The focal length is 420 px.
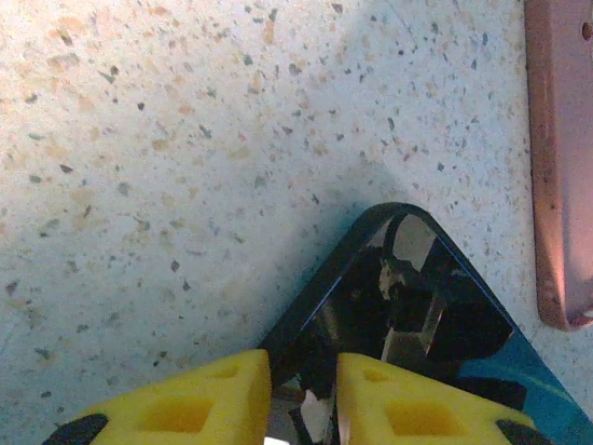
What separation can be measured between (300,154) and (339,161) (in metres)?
0.013

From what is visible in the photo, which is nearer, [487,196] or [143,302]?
[143,302]

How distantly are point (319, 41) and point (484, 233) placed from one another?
9.2cm

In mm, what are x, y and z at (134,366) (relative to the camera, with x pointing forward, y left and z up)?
(89, 35, -31)

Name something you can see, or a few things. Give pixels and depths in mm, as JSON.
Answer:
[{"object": "phone case", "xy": [585, 146], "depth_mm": 186}]

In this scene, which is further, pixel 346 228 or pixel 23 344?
pixel 346 228

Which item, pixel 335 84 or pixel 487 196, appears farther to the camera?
pixel 487 196

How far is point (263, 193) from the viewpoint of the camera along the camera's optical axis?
0.105 metres

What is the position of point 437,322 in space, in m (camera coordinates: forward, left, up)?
(0.119, -0.040, -0.028)

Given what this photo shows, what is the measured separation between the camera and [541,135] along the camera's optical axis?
163mm

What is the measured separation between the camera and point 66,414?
83 mm

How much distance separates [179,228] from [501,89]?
0.131 meters

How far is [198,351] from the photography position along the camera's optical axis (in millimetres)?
97

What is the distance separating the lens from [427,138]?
136 mm

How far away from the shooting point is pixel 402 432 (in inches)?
2.74

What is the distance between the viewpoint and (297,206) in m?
0.110

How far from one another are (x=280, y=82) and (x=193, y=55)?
23mm

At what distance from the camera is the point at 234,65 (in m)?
0.099
